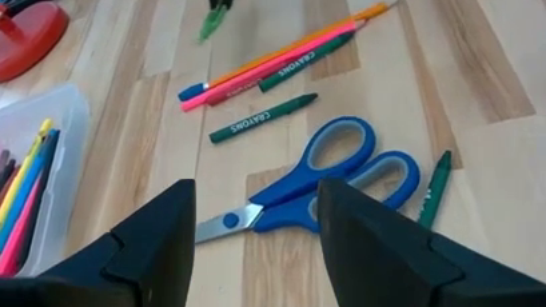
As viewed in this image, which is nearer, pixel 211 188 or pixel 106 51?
pixel 211 188

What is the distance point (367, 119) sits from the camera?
0.299 metres

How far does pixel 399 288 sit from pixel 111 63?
472mm

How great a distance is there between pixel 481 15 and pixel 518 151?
11.5cm

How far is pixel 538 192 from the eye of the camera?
0.235m

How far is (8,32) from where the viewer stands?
1.912 feet

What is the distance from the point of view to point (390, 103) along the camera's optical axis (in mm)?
300

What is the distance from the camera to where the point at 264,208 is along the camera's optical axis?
281mm

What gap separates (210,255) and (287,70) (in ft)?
0.516

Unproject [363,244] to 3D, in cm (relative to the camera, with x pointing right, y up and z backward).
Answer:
(1.6, -1.6, -8.2)

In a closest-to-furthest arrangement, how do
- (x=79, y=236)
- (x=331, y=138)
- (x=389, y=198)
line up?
1. (x=389, y=198)
2. (x=331, y=138)
3. (x=79, y=236)

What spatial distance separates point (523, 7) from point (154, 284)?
325 millimetres

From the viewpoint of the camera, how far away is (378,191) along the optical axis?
0.266 meters

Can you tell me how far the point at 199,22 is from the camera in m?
0.452

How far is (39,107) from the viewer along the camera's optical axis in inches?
16.74

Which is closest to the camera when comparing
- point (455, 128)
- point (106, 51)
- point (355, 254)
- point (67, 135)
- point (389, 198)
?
point (355, 254)

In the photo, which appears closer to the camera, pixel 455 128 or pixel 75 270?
pixel 75 270

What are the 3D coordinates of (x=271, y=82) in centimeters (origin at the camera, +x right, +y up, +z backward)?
(-0.2, 5.8, -34.9)

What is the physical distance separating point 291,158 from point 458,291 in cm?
24.5

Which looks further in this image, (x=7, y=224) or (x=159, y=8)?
(x=159, y=8)

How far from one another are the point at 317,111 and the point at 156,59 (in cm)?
20.8

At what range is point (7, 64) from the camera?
0.548 meters

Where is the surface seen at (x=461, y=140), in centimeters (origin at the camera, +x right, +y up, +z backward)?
(10.8, 0.8, -26.6)
